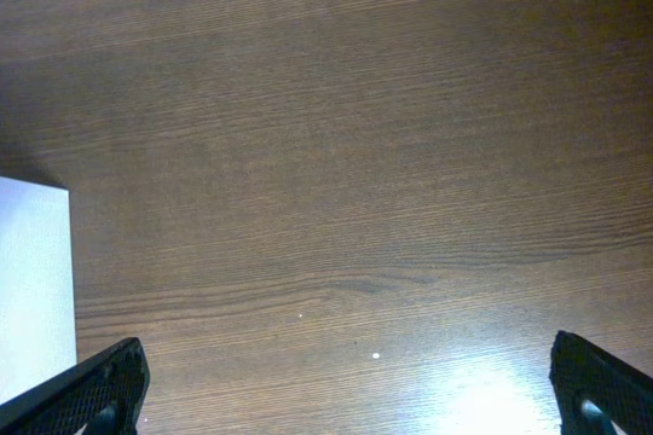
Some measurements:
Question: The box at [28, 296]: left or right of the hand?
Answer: left

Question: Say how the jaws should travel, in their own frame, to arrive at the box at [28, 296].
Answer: left 241 mm, down 112 mm and forward 177 mm

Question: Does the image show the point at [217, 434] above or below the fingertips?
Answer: below

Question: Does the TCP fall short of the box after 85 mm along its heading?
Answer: yep

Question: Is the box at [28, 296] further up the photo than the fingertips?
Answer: yep

